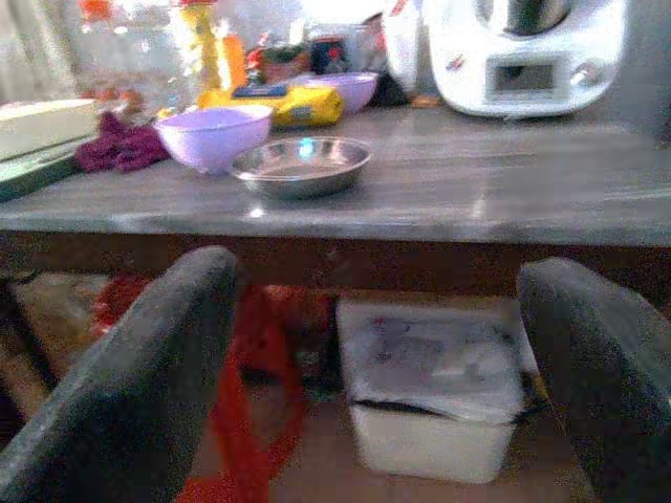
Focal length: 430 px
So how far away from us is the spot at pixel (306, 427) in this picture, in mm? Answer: 1020
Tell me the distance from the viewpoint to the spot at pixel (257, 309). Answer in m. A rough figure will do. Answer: 0.81
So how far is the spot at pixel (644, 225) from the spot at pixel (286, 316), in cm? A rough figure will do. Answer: 82
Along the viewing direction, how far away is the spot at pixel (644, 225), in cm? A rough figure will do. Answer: 33
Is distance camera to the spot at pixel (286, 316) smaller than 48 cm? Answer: No
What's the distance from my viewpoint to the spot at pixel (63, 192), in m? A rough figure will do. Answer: 0.50
